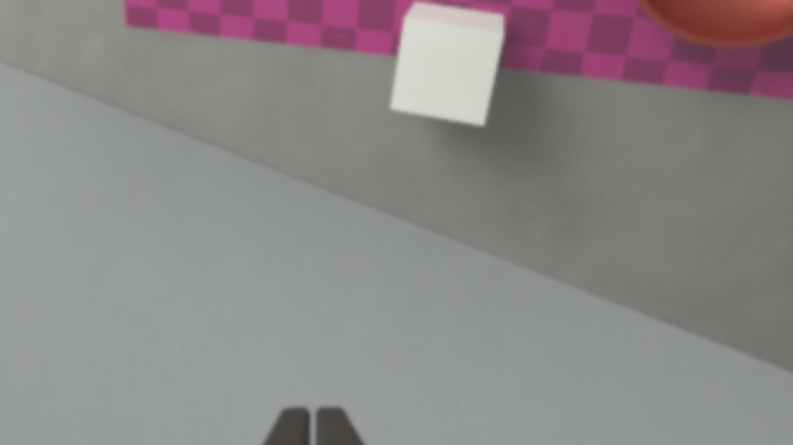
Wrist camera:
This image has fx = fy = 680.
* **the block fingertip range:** 20.8 centimetres
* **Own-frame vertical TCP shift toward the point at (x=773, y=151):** up
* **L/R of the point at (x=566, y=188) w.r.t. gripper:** right
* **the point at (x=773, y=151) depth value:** 32.1 centimetres
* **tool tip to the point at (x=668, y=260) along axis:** 22.8 centimetres
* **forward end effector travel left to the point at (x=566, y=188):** 23.3 centimetres
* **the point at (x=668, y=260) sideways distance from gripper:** 18.6 centimetres right
